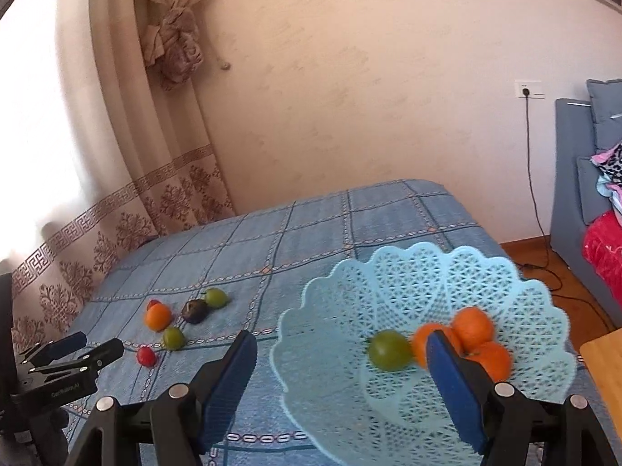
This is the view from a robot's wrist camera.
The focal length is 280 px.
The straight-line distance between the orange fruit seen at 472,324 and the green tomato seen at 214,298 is 31.0 centimeters.
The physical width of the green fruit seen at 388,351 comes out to 3.3 centimeters.
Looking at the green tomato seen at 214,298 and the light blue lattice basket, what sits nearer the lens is the light blue lattice basket.
